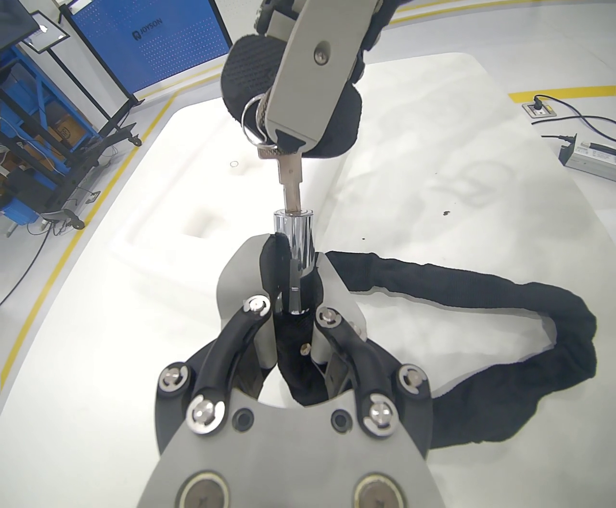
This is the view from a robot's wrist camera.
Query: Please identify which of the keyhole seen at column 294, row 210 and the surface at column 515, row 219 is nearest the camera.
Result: keyhole seen at column 294, row 210
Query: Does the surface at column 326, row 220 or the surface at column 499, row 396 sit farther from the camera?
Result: surface at column 326, row 220
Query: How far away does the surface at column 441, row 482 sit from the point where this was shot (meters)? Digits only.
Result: 0.120
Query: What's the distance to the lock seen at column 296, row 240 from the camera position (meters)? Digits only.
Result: 0.110
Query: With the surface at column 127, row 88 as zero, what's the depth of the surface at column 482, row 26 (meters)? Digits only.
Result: -1.210
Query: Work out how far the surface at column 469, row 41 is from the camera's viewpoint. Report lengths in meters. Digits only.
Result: 1.420
